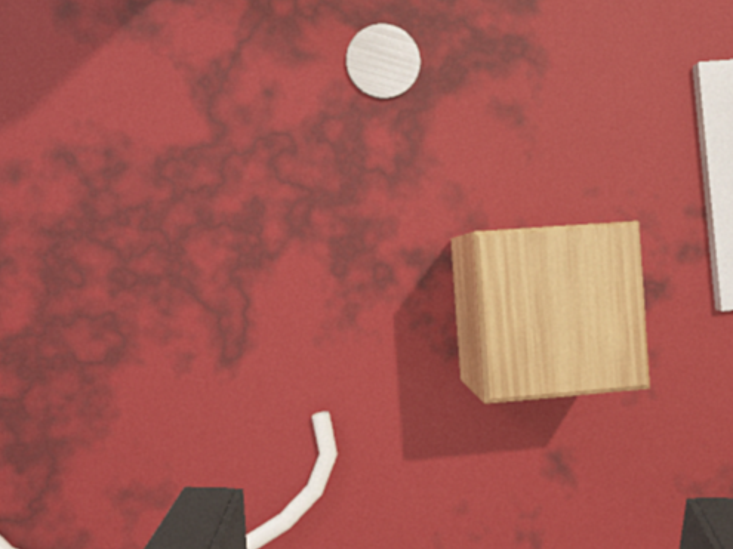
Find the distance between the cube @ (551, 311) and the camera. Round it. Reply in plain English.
The cube @ (551, 311) lies at roughly 20 centimeters from the camera.
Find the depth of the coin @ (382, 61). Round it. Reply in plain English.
The coin @ (382, 61) sits 24 centimeters from the camera.
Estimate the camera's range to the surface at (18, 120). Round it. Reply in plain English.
The z-distance from the camera to the surface at (18, 120) is 24 centimeters.
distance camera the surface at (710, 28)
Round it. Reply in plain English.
The camera depth at the surface at (710, 28) is 24 centimeters.
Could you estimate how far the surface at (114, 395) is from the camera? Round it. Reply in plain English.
The surface at (114, 395) sits 24 centimeters from the camera.
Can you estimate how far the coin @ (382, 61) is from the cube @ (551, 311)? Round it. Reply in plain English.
The coin @ (382, 61) lies at a distance from the cube @ (551, 311) of about 10 centimeters.
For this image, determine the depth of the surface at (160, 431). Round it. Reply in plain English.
The photo places the surface at (160, 431) at a depth of 24 centimeters.
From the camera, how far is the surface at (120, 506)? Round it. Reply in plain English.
The surface at (120, 506) is at a depth of 24 centimeters.
